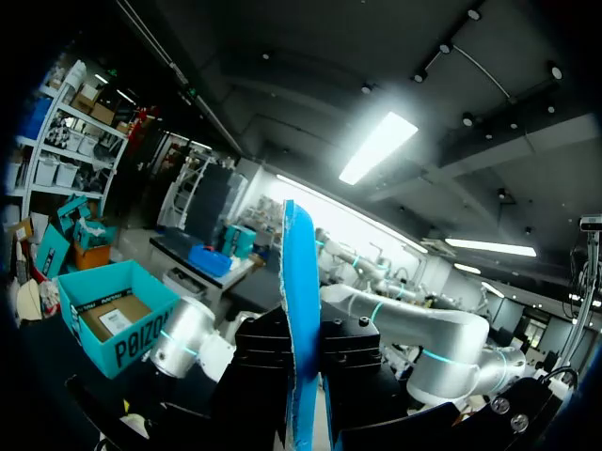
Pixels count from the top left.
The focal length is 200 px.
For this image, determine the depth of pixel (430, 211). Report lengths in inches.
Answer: 190.2 inches
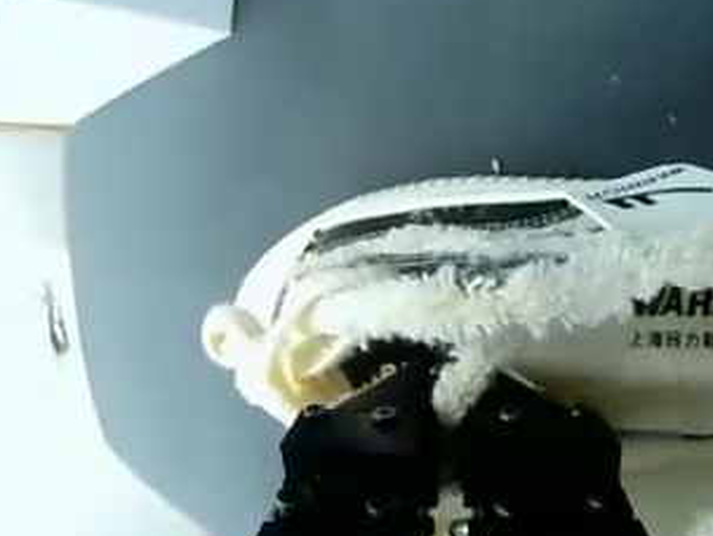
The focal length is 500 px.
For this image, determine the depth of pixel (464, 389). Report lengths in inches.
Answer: 3.9 inches
